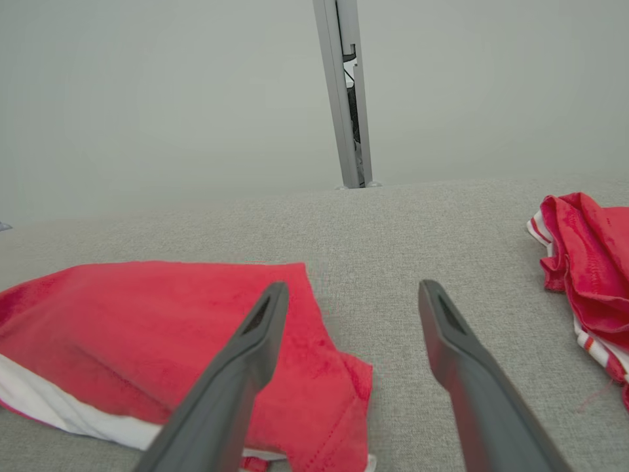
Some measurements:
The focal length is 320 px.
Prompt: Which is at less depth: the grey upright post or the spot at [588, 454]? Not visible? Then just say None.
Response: spot at [588, 454]

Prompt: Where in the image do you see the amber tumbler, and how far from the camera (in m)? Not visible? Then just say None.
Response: None

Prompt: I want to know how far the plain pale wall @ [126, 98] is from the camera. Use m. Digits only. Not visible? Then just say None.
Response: 0.712

